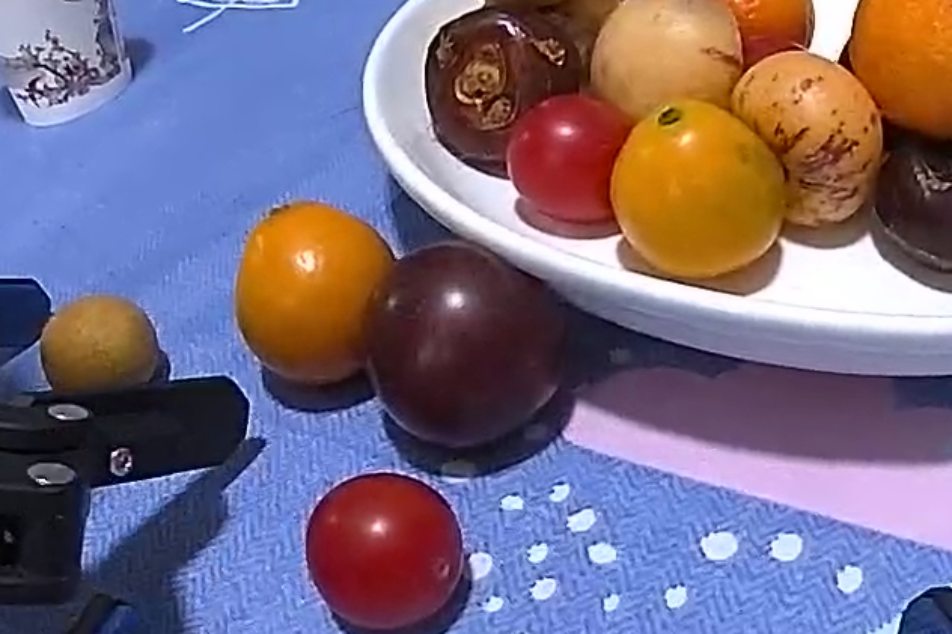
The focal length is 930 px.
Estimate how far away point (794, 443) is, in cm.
18.2
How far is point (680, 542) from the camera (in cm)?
16.8
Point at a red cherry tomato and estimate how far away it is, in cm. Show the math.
Location: (384, 550)
Edges: (359, 474), (412, 633)
Size in the image = √((412 - 359)² + (633 - 474)²) = 168 px
True size ≈ 2.9 cm
Depth = focal length · true size / size in the image = 930 · 2.9 / 168 = 16.1 cm
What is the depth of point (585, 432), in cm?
19.0
